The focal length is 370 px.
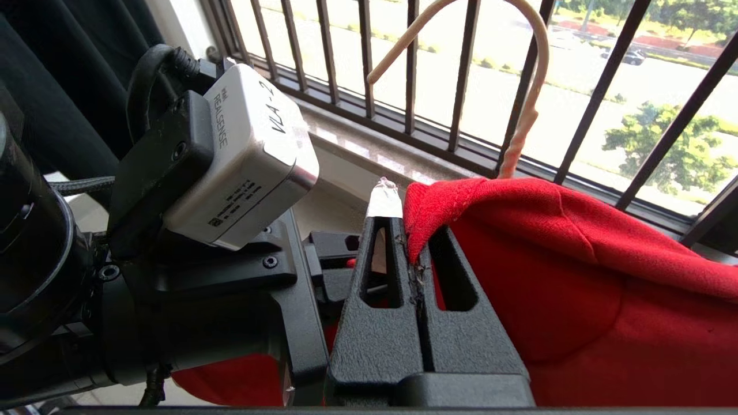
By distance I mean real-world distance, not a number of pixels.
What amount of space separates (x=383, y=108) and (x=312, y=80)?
287 millimetres

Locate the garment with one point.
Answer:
[553, 264]

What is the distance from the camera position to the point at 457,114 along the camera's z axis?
85.3cm

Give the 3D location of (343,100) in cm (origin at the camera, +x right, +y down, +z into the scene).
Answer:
(-7.7, -32.2, 108.6)

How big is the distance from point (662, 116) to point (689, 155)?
0.322 feet

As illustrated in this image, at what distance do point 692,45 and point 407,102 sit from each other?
0.535m

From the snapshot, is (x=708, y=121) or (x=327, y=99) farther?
(x=327, y=99)

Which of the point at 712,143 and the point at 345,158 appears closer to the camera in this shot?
the point at 712,143

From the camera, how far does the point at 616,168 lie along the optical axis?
76.9 cm

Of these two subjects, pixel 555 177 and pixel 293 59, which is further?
pixel 293 59

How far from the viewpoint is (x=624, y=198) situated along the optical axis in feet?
2.431

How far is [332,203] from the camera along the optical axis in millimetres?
1285

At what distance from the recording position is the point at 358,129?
3.465ft

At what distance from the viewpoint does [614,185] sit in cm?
79.4

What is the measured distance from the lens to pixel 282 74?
48.04 inches

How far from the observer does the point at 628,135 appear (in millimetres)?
713

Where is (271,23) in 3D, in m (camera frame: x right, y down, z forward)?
(-0.302, -0.573, 1.132)

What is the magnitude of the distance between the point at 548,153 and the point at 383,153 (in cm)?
40.2
